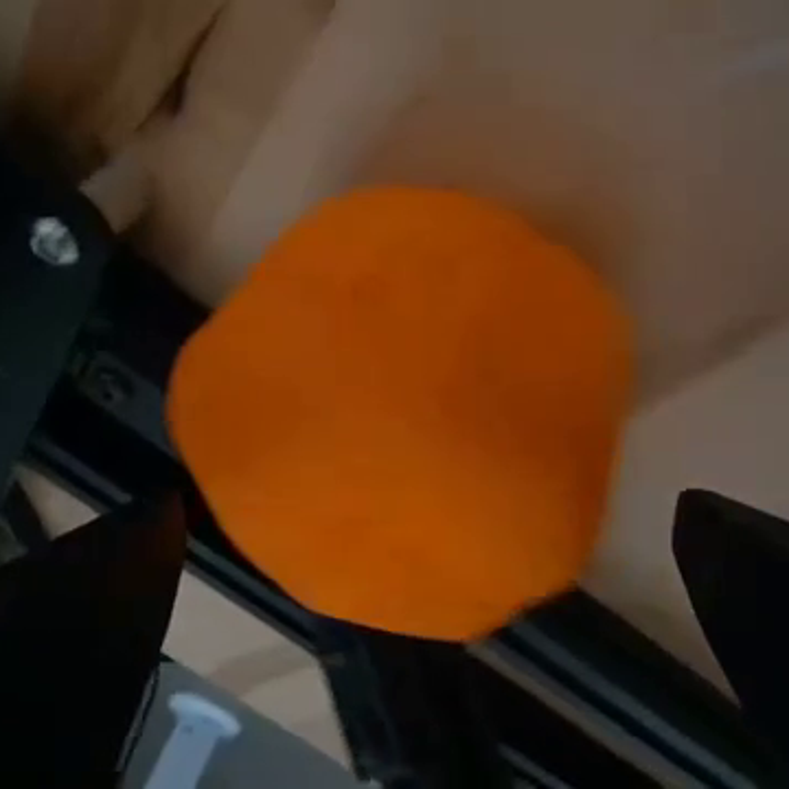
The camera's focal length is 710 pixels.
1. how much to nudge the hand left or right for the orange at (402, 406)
0.006 m to the left.
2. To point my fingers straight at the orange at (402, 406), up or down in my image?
Up.
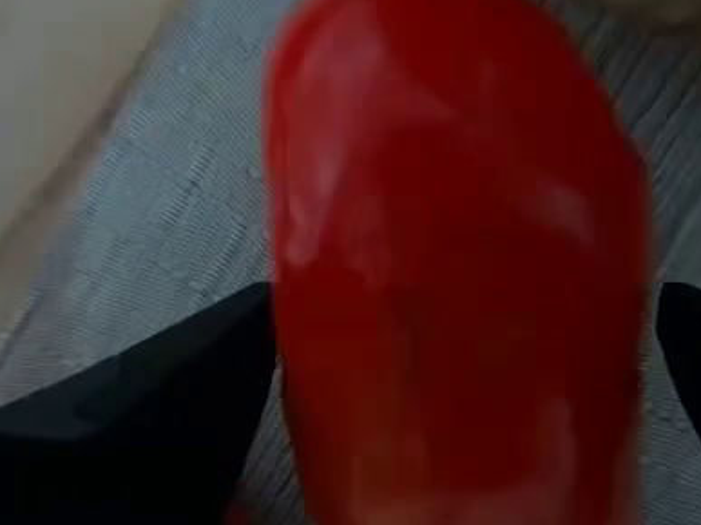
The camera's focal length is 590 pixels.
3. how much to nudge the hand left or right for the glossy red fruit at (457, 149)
0.005 m to the left.
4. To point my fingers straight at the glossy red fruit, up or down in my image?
Up.
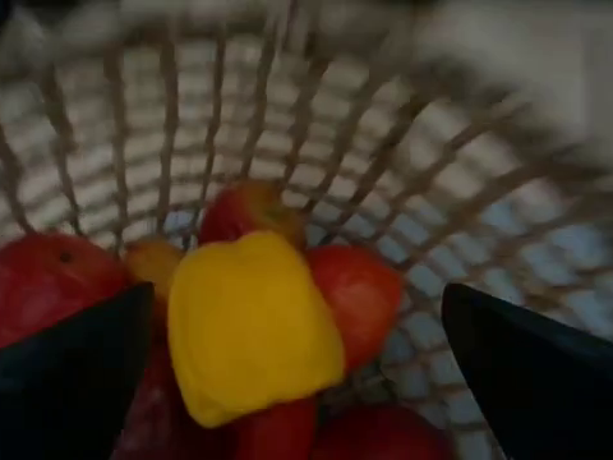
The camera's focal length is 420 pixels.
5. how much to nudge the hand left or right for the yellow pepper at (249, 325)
0.017 m to the left.
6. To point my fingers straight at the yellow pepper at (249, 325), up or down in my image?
Down.
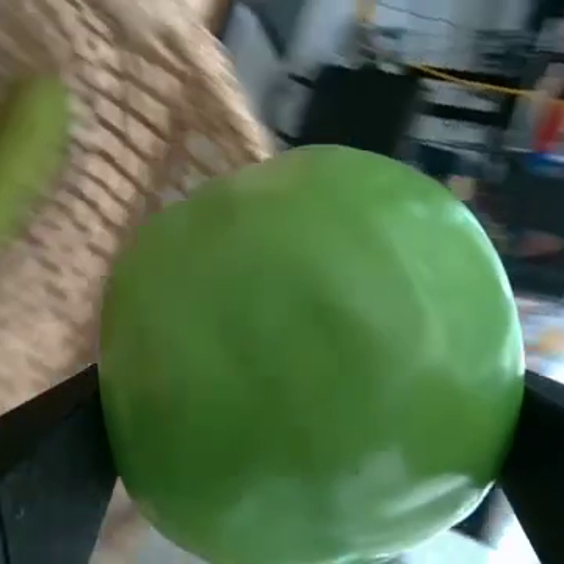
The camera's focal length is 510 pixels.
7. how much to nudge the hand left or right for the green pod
0.160 m to the left.
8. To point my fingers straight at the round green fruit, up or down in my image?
Up.
